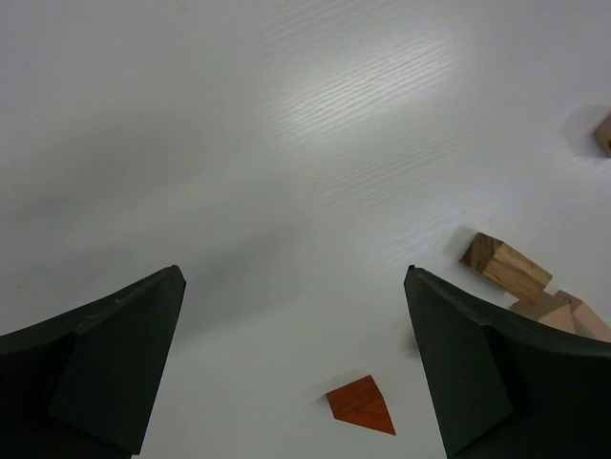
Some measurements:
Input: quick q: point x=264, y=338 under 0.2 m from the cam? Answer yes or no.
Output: No
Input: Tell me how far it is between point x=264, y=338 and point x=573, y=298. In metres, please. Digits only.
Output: 0.264
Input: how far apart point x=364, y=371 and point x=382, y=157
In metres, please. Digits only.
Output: 0.177
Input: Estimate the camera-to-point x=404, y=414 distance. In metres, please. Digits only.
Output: 0.334
